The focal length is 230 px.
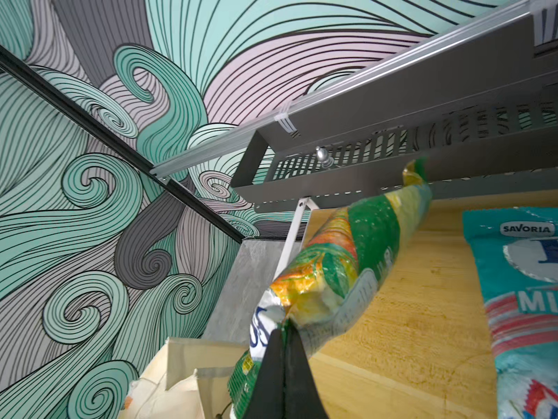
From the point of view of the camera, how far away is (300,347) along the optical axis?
7.3 cm

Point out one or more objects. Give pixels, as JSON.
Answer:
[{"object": "green packet", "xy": [355, 254]}]

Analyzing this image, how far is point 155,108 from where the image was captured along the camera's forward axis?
512mm

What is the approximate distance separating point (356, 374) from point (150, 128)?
62.9 cm

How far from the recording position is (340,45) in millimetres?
289

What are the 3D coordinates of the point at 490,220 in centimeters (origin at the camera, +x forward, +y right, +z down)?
(15.0, 13.8, 0.6)

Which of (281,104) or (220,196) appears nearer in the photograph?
(281,104)

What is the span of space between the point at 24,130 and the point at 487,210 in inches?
33.20

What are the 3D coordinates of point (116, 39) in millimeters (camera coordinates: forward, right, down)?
(400, -277, -270)

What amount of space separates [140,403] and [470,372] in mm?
460

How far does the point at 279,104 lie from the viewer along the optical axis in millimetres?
393

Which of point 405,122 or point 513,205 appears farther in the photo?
point 405,122

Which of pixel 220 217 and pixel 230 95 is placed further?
pixel 220 217

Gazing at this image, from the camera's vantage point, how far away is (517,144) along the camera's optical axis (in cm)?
15.0

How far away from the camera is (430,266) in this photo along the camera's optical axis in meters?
0.18

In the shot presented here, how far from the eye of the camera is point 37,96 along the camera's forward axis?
1.864 feet

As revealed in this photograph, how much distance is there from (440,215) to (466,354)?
0.320 ft

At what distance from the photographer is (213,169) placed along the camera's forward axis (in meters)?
0.64
